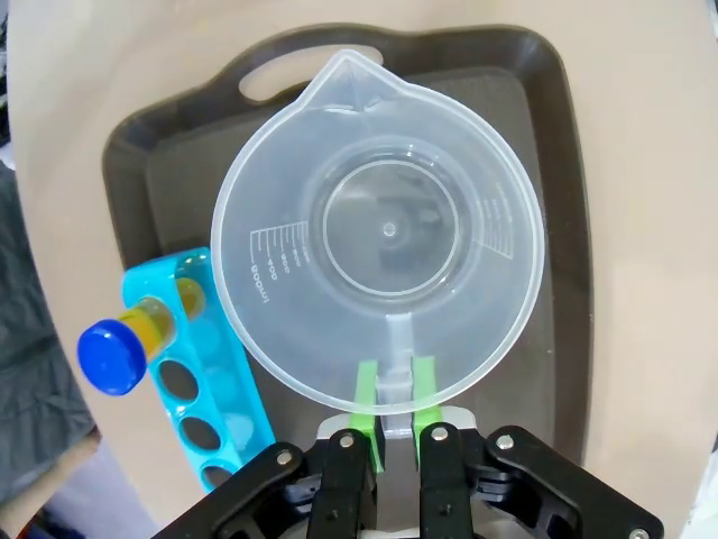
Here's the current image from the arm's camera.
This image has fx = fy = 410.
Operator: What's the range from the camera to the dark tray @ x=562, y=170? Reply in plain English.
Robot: Roughly 21.4 cm from the viewpoint.
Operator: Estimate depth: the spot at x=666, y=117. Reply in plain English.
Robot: The depth is 21.4 cm.
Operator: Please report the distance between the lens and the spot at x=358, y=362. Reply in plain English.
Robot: Its depth is about 14.1 cm.
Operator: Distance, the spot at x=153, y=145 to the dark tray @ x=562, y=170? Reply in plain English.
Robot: Roughly 25.8 cm.
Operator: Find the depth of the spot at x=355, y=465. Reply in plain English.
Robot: Looks like 9.6 cm.
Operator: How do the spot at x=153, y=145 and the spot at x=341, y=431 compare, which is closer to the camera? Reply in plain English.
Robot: The spot at x=341, y=431 is in front.
